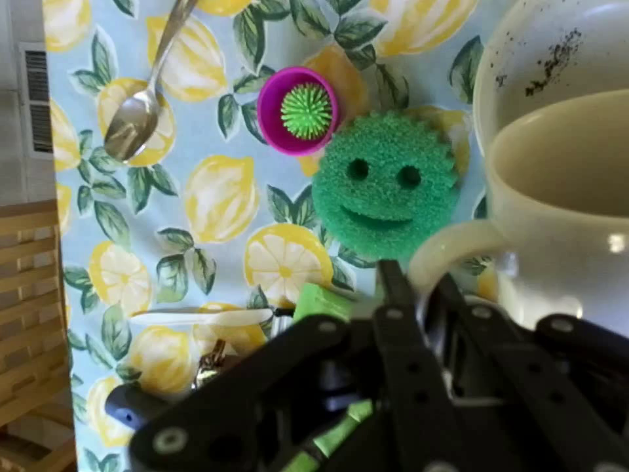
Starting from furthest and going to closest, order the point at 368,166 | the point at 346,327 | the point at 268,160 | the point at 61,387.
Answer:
the point at 61,387
the point at 268,160
the point at 368,166
the point at 346,327

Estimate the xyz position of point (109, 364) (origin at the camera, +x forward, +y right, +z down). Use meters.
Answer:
(0.504, -0.213, 0.134)

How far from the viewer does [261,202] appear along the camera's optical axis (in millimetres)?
396

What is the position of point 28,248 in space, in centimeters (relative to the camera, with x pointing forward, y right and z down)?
(81.3, -47.7, 2.1)

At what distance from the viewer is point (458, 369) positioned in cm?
13.1

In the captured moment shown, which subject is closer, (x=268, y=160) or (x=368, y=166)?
(x=368, y=166)

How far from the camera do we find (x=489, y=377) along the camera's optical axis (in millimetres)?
104

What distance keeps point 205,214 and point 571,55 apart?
29.6 cm

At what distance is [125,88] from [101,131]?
4.7 cm

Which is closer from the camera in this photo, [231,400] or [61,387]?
[231,400]

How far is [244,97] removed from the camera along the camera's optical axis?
378 mm

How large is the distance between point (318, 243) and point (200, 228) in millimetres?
111

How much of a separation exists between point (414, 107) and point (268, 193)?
13.3cm

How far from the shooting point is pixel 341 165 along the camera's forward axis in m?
0.326

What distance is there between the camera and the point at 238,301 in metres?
0.426

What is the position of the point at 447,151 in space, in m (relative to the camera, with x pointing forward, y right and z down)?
(0.307, 0.086, -0.054)

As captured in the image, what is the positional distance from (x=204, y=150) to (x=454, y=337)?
31.6 cm

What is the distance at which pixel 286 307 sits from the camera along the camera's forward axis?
0.410 m

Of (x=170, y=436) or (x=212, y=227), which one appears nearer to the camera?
(x=170, y=436)

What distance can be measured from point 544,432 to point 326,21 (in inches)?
12.71

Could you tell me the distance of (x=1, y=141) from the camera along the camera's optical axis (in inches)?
58.28

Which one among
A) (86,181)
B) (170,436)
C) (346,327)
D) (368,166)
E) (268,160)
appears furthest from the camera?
(86,181)

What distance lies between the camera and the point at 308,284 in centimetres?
39.1
